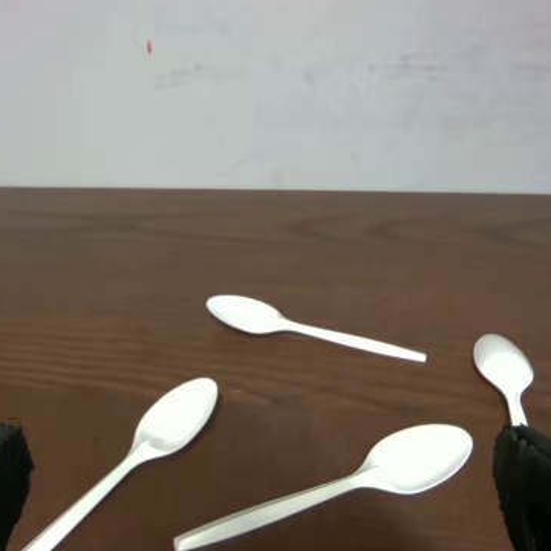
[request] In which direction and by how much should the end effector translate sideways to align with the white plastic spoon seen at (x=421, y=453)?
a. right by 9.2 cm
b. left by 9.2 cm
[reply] a
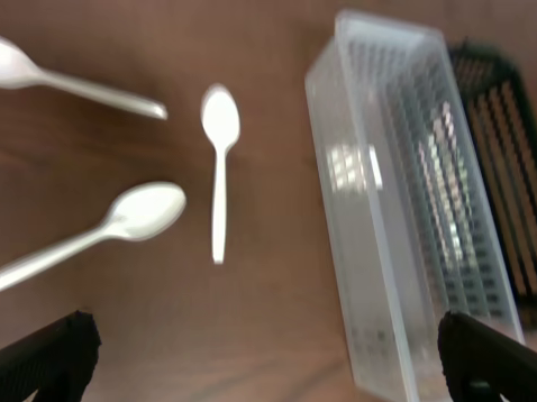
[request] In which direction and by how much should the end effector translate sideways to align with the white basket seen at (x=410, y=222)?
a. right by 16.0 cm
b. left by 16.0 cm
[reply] a
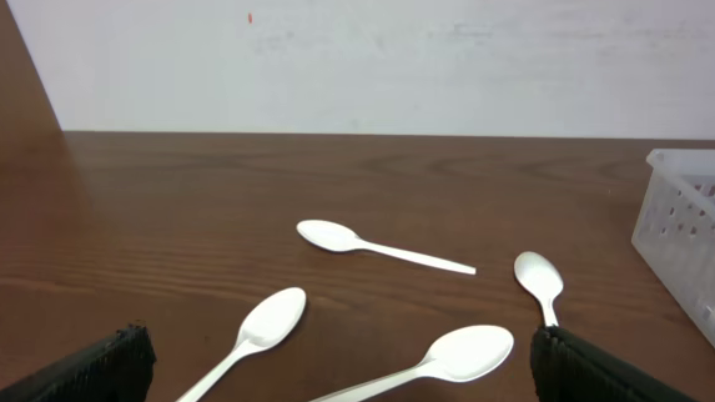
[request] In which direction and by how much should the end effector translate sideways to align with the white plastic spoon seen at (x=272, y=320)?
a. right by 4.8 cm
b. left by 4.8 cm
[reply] b
